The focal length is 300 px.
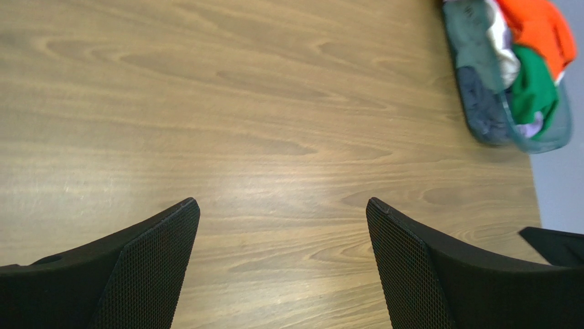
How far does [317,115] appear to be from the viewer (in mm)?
394

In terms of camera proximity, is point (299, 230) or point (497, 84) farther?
point (497, 84)

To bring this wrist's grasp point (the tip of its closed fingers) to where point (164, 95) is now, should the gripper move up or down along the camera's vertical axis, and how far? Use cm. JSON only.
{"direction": "up", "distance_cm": 9.4}

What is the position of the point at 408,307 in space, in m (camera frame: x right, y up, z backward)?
(0.038, -0.046, -0.099)

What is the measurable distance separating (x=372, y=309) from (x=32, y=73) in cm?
44.2

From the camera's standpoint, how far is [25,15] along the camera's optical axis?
0.852ft

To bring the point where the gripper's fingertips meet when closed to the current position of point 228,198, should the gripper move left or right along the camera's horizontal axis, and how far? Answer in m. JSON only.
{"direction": "left", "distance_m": 0.064}

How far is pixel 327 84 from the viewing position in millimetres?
411

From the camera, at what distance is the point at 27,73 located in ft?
0.83

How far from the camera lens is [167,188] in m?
0.29

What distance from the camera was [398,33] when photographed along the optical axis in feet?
1.66

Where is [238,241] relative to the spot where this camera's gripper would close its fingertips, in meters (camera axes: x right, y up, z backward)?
(-0.053, -0.058, -0.168)

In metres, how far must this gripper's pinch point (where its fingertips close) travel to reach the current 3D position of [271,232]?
0.20

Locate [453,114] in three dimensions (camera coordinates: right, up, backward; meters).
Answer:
(0.293, 0.100, -0.542)

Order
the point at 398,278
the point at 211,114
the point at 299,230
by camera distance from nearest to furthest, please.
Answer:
1. the point at 398,278
2. the point at 211,114
3. the point at 299,230

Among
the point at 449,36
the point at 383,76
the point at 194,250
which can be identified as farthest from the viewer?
the point at 449,36

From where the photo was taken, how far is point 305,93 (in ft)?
1.28

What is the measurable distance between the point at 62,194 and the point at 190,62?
179 millimetres

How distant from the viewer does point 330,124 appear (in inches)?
15.82

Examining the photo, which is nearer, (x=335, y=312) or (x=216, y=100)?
(x=216, y=100)

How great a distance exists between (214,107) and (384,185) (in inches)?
10.18

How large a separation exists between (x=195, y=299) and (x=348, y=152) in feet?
0.85

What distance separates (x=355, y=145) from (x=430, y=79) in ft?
0.76

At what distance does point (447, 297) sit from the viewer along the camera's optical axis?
7.3cm

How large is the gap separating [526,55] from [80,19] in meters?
0.59

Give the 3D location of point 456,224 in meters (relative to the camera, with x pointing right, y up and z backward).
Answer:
(0.274, -0.093, -0.495)

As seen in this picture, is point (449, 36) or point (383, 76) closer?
point (383, 76)
